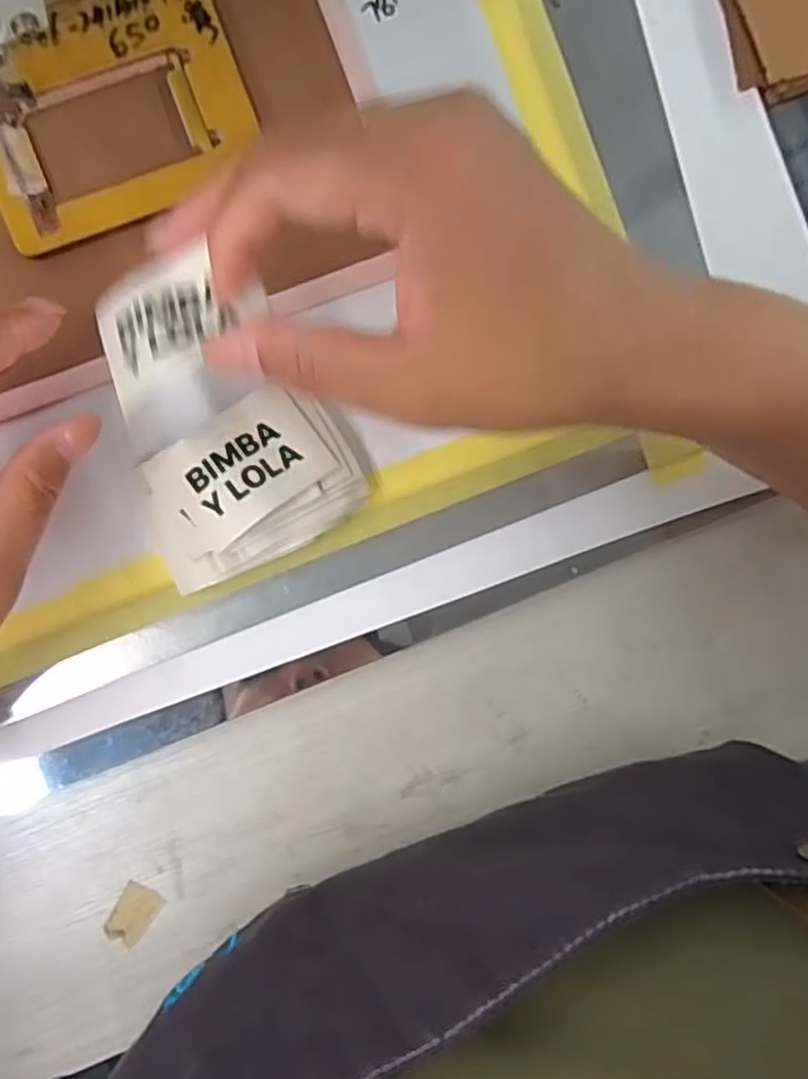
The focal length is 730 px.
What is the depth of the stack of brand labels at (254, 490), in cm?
27.5
